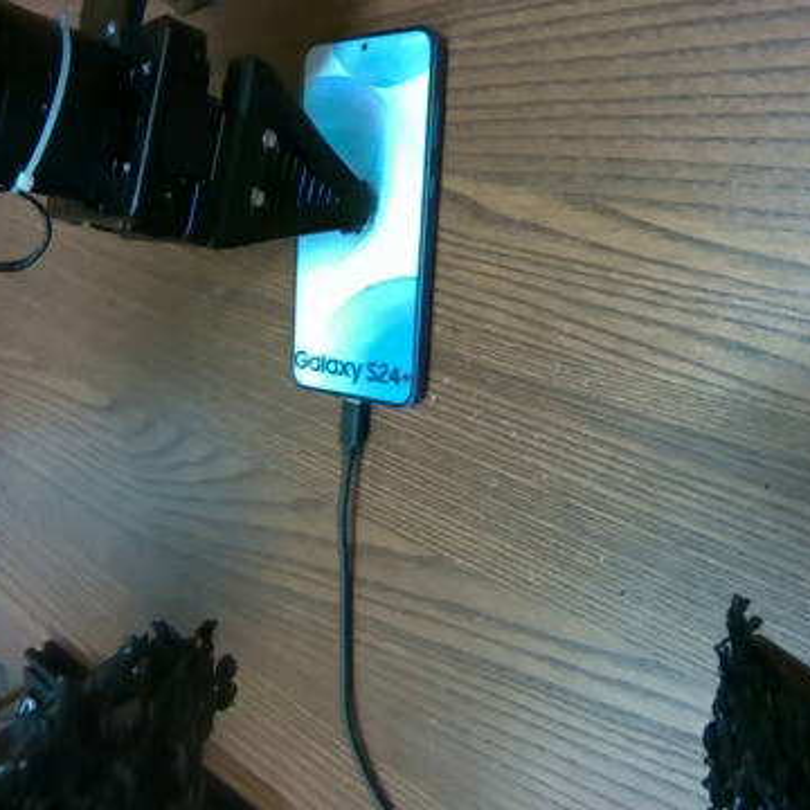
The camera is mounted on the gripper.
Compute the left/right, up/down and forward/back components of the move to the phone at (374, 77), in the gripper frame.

left 4.3 cm; up 6.8 cm; forward 26.6 cm

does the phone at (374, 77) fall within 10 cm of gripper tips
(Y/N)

N

